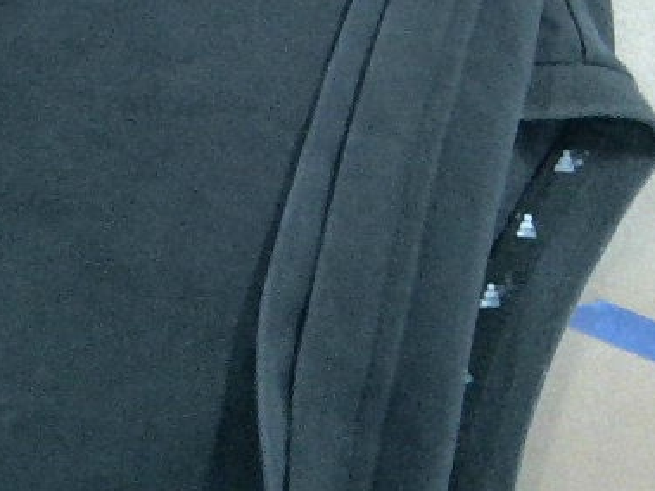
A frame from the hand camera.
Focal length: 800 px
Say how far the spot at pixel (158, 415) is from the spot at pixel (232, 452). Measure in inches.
0.7 in
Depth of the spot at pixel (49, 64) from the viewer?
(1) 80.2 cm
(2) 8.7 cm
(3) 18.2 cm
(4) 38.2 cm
(3)
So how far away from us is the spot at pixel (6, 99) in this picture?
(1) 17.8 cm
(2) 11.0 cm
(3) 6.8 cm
(1)
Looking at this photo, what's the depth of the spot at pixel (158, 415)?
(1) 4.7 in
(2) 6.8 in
(2)
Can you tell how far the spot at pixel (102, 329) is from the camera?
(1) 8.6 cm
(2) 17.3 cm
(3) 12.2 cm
(2)
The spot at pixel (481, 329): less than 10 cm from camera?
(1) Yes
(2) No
(2)
